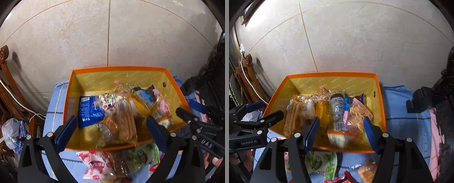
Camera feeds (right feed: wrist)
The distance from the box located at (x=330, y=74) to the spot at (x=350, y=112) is 13.7 cm.
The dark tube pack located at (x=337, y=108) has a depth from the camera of 24.9 cm.
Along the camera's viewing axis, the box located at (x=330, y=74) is 27.1 cm out.
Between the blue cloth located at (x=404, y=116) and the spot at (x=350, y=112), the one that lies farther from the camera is the blue cloth located at (x=404, y=116).
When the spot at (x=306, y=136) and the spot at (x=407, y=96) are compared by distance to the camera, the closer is the spot at (x=306, y=136).
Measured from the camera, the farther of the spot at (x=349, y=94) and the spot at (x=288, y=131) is the spot at (x=349, y=94).
